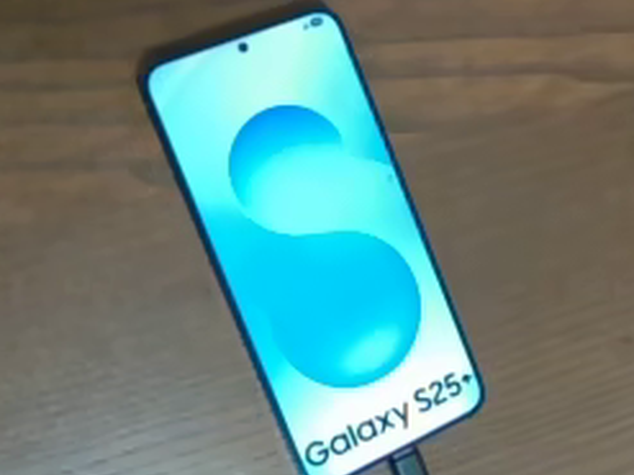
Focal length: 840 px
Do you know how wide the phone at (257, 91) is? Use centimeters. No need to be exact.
7
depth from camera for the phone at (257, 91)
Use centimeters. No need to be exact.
29
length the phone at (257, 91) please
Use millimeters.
162
